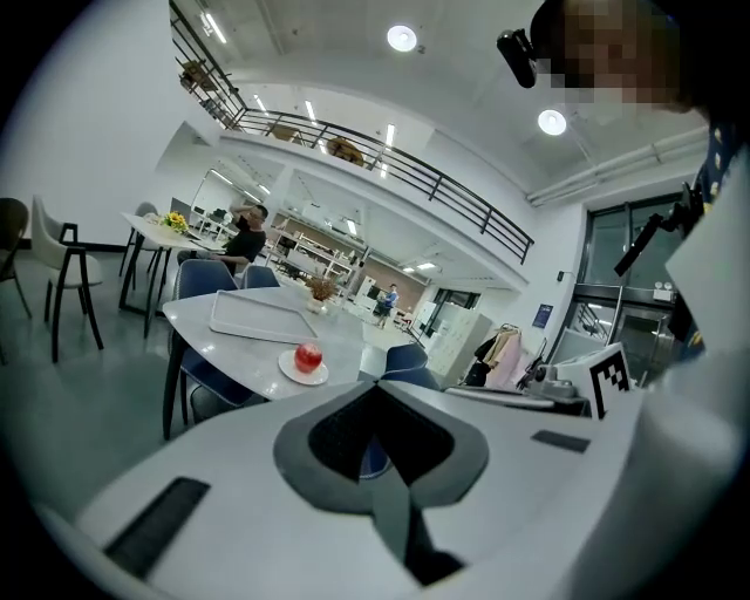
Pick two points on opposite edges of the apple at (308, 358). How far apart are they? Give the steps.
Physical size ≈ 8.3 cm
Edge pixels: (308, 343), (308, 373)
Apparent size = 373 - 343 = 30 px
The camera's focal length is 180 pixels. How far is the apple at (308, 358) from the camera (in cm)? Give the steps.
Depth = focal length · physical size / apparent size = 180 · 8.3 / 30 = 49.8 cm
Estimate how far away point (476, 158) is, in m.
3.219
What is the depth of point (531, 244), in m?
3.348
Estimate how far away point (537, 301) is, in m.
2.758
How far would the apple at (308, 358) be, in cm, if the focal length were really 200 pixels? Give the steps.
Depth = focal length · physical size / apparent size = 200 · 8.3 / 30 = 55.3 cm
